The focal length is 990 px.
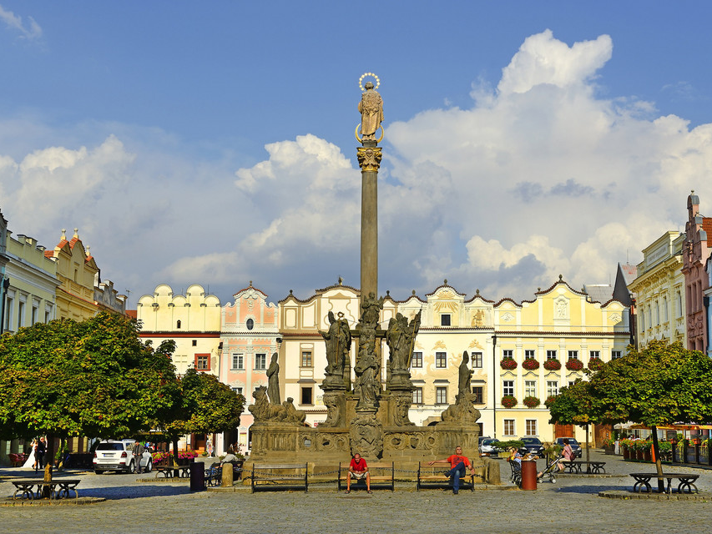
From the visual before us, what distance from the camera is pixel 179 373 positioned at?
7649 centimetres

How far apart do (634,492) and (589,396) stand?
2.89 m

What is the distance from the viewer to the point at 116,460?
4246 cm

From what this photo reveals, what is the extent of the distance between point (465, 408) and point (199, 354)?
168ft

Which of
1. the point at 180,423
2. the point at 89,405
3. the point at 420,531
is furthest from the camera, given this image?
the point at 180,423

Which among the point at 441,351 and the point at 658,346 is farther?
the point at 441,351

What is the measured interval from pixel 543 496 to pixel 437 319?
52853mm

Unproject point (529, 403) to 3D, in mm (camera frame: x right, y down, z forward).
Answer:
(13550, 10652, 76724)

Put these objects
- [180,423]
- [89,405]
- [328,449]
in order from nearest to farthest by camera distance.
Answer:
[89,405]
[328,449]
[180,423]

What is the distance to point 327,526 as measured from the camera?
60.2 feet

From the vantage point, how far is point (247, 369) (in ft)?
257

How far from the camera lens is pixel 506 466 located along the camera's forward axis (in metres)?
48.7

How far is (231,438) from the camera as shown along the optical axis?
74.7m

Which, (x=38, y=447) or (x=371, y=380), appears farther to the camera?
(x=38, y=447)

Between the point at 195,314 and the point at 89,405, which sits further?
the point at 195,314

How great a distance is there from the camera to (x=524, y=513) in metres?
20.9

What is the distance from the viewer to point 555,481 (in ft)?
109

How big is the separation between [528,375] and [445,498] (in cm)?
5444

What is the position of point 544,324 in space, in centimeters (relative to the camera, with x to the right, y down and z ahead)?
(1521, 461, 7926)

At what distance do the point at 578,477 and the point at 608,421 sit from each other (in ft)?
34.7

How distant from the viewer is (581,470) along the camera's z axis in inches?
1724

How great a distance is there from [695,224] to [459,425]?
3635 centimetres

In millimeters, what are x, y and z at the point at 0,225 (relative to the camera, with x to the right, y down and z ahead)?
(-18279, -2124, 50997)
